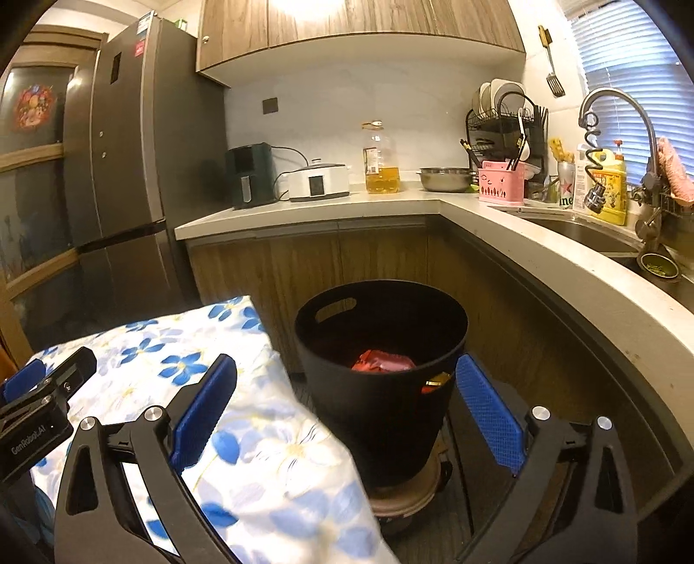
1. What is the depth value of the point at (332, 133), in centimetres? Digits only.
123.6
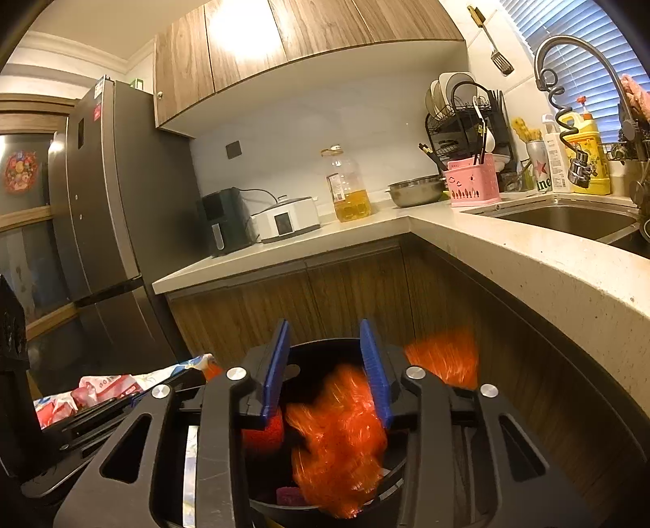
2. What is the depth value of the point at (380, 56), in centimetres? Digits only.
84.2
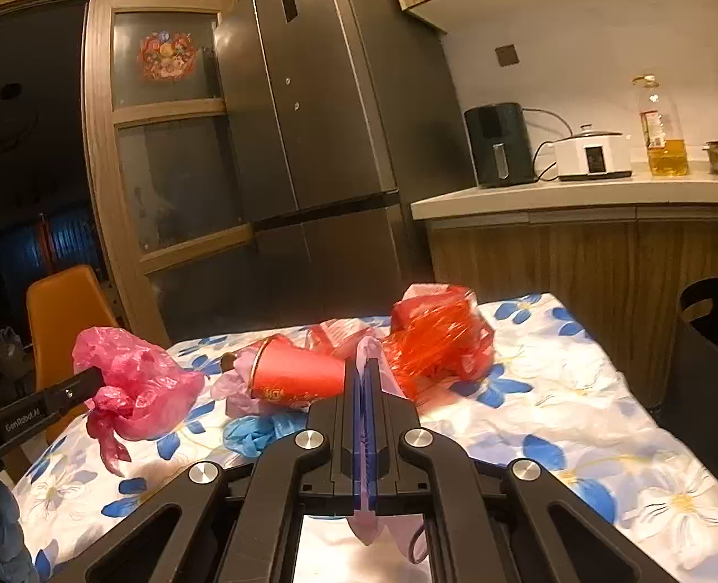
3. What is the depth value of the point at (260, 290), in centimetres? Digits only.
152.7
